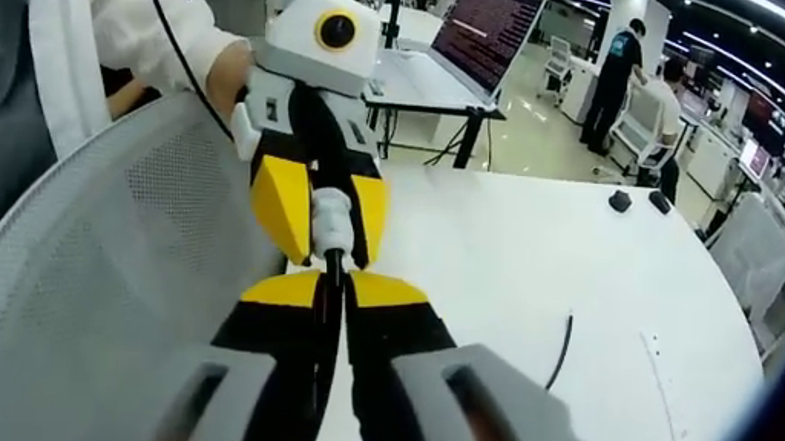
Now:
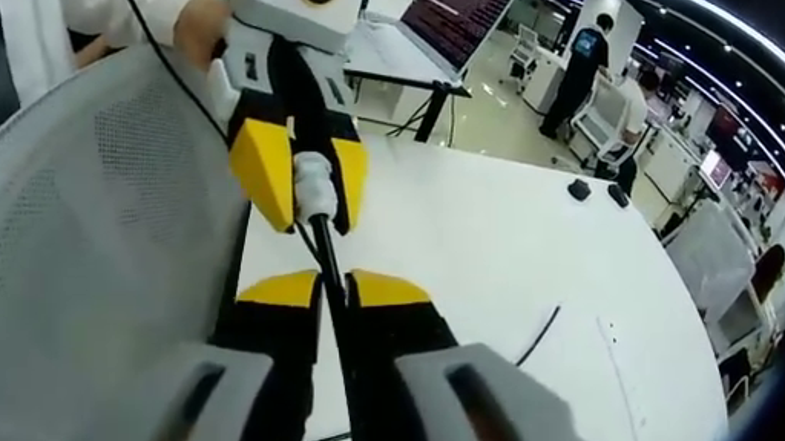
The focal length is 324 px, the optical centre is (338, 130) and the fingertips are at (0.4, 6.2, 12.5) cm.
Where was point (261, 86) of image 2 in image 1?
[281, 127]
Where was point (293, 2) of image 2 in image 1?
[312, 48]
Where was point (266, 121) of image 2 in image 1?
[285, 159]
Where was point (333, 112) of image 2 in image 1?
[353, 151]
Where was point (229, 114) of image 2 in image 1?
[251, 153]
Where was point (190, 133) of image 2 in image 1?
[226, 169]
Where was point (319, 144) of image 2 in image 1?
[339, 181]
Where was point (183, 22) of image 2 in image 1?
[213, 73]
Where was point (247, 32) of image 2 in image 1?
[269, 79]
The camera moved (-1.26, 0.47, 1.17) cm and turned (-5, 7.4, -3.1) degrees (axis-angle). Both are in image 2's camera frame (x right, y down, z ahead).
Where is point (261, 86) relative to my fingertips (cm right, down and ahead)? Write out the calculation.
In image 1: (281, 127)
Lens distortion: too large to triangulate
Depth by eye ≈ 14.7 cm
Right of the camera = (x - centre x) · depth / focal length = (261 - 338) · 14.7 / 324 = -3.5 cm
Down from the camera = (y - centre y) · depth / focal length = (86 - 130) · 14.7 / 324 = -2.0 cm
Offset = (right, down, depth) - fingertips = (-3.5, -2.0, 14.7) - (0.4, 6.2, 12.5) = (-3.9, -8.2, 2.2) cm
Between the fingers? no
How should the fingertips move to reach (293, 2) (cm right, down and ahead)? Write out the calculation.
In image 1: (312, 48)
Lens distortion: too large to triangulate
Depth by eye ≈ 16.9 cm
Right of the camera ≈ -2.5 cm
Down from the camera ≈ -7.2 cm
Offset = (right, down, depth) - fingertips = (-2.5, -7.2, 16.9) - (0.4, 6.2, 12.5) = (-2.9, -13.4, 4.4) cm
Between the fingers? no
